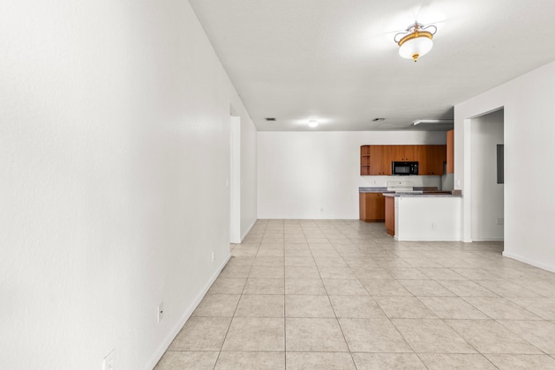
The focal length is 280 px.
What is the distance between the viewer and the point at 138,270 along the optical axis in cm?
154

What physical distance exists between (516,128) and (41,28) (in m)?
5.40

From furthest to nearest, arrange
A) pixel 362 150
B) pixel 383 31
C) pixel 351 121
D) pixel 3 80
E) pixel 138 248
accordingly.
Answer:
1. pixel 362 150
2. pixel 351 121
3. pixel 383 31
4. pixel 138 248
5. pixel 3 80

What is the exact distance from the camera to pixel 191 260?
2456 millimetres

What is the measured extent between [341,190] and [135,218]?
751 cm

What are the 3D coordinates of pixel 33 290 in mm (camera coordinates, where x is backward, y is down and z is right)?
(-899, 336, -775)

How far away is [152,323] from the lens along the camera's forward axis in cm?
171

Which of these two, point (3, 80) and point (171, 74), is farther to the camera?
point (171, 74)

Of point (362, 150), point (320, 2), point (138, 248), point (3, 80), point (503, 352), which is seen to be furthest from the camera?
point (362, 150)

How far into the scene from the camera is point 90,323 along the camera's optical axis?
116 cm

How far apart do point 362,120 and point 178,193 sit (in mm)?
5897

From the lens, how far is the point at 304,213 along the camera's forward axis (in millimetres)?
8547

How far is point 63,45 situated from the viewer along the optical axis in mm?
1007

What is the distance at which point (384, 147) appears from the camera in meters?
8.16

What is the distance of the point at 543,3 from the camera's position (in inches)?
92.4

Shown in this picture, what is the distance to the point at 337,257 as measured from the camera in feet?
14.1

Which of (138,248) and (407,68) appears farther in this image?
(407,68)

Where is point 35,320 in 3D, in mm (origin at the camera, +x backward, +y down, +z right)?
(-905, 434, -774)

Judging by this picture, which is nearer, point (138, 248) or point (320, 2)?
point (138, 248)

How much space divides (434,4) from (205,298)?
11.0 ft

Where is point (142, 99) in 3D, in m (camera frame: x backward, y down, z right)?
(-1.58, -0.48, -0.76)

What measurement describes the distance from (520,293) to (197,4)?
4193 mm

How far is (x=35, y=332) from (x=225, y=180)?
9.83 feet
